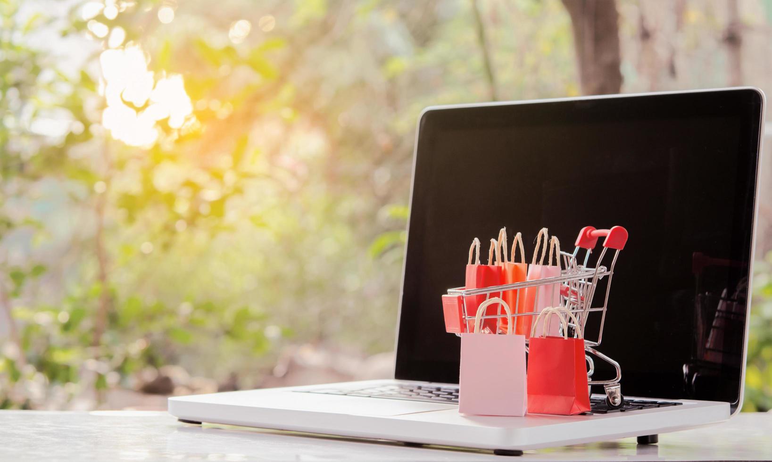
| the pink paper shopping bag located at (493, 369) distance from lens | 746 mm |
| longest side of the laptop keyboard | 255 mm |
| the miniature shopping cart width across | 101 mm |
